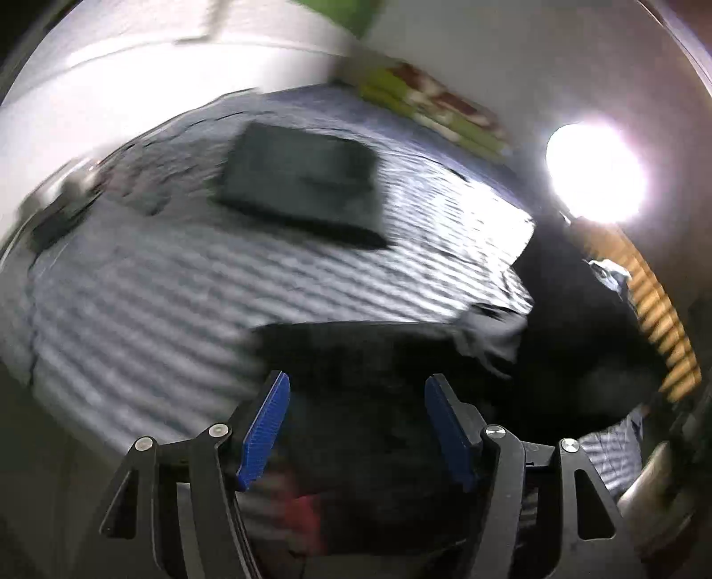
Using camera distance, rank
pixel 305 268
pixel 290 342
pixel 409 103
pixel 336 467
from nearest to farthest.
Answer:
1. pixel 336 467
2. pixel 290 342
3. pixel 305 268
4. pixel 409 103

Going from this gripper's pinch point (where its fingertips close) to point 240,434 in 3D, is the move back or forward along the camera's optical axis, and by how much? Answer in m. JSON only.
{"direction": "back", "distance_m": 0.061}

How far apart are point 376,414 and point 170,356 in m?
0.21

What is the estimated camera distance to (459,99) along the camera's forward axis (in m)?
1.14

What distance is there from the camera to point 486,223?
675mm

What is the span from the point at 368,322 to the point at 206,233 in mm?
247

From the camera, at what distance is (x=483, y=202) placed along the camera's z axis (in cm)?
78.6

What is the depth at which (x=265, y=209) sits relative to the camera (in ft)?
1.12

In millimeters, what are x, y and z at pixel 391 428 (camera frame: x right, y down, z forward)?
(34, 121, 247)

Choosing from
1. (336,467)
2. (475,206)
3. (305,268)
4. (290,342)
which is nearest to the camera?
(336,467)

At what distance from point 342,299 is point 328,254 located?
0.249 ft

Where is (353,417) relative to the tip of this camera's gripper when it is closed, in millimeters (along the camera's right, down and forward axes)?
(-3, 71, 112)

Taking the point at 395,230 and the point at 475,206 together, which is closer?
the point at 395,230

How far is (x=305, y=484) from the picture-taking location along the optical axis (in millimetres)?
193

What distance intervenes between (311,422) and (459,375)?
17.3cm

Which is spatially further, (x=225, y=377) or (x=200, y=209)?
(x=200, y=209)

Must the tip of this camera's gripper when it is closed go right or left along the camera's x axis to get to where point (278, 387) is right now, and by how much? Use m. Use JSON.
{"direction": "left", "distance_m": 0.029}

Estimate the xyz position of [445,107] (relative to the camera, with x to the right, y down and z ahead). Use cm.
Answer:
(46.0, -102.0, 110.8)

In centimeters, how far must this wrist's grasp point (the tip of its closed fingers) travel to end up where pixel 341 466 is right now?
13.4

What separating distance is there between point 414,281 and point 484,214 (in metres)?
0.49

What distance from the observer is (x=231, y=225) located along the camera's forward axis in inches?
13.76

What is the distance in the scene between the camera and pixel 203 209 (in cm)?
34.8

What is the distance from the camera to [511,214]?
859 millimetres

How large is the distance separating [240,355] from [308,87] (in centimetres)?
134.5

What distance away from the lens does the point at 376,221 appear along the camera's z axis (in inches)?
15.60

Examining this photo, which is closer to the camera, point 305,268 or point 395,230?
point 305,268

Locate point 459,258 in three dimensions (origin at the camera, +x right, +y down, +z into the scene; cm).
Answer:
(19.6, -8.7, 49.5)
